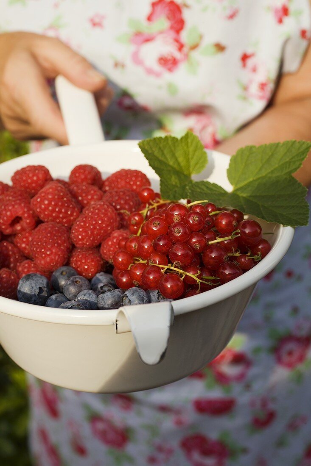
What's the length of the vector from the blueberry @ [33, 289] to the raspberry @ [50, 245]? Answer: around 2.7 centimeters
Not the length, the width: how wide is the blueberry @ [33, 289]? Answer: around 1.4 centimeters
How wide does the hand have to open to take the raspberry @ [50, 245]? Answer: around 1.9 centimeters
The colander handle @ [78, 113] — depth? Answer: around 40.3 centimeters
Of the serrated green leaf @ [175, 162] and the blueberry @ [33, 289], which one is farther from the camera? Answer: the serrated green leaf
